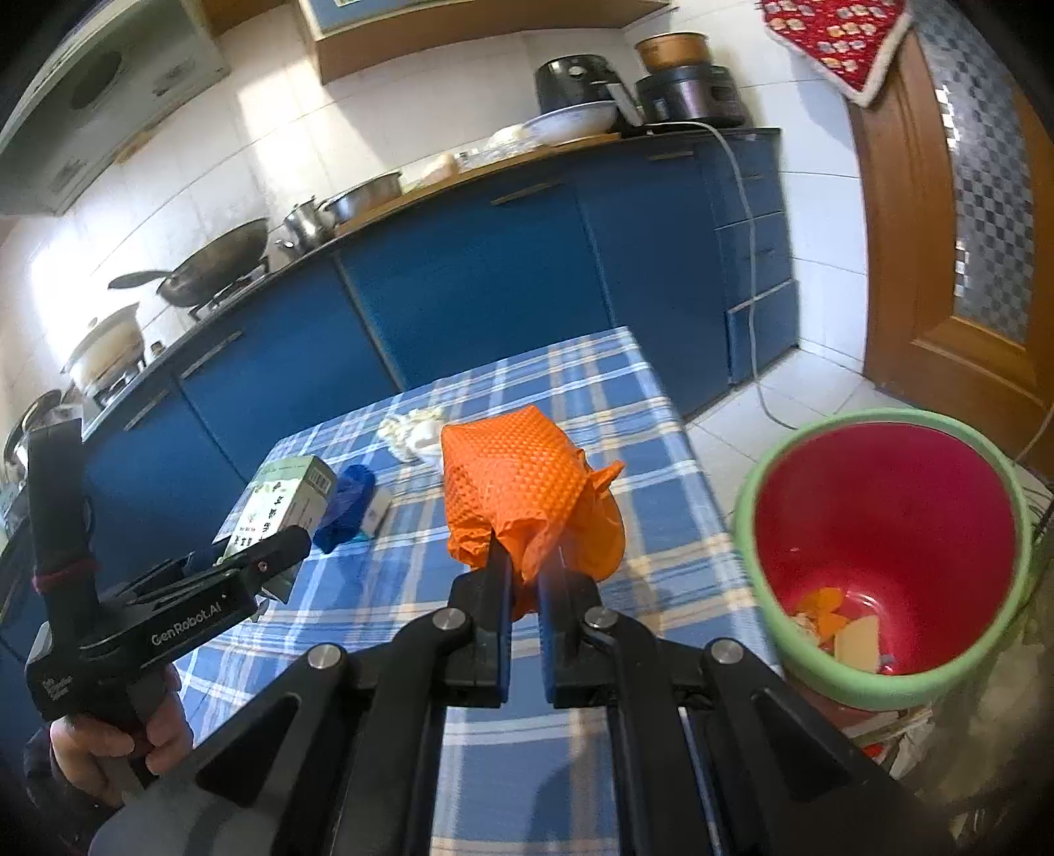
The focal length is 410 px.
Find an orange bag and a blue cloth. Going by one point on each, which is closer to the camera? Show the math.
Orange bag: pixel (518, 479), depth ~ 12.0 cm
Blue cloth: pixel (356, 486), depth ~ 31.0 cm
Depths: 12.0 < 31.0
Closer: orange bag
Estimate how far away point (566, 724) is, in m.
0.155
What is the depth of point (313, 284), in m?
0.593
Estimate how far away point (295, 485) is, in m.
0.201
